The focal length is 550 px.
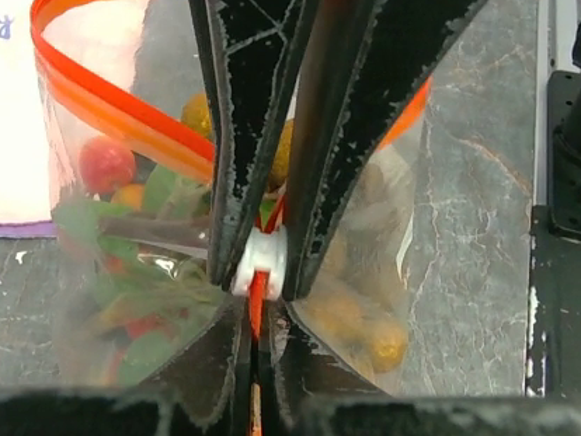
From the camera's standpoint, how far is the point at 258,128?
81 millimetres

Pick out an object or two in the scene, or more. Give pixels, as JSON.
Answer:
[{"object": "smooth orange-red plastic zipper", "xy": [117, 112]}, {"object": "zip-top bag", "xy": [82, 288]}]

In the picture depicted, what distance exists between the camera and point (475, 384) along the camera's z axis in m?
0.34

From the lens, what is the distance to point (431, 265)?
0.39 metres

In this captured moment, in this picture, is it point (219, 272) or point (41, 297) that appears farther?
point (41, 297)

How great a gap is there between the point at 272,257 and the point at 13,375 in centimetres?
29.6

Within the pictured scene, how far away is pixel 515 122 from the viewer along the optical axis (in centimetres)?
49.1

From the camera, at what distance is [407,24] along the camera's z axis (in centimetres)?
6.9

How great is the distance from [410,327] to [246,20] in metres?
0.32

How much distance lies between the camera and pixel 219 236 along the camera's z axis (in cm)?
9.9

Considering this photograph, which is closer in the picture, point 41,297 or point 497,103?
point 41,297

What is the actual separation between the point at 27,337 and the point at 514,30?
544 mm

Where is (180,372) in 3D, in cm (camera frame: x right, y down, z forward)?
(-1.7, 2.4, 8.4)

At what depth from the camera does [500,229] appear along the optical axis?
1.359ft

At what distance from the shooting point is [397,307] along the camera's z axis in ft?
1.19

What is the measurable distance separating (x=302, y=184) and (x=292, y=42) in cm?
2.6

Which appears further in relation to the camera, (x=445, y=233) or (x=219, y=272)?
(x=445, y=233)

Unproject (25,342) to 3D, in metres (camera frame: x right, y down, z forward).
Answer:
(-0.170, 0.080, 0.343)
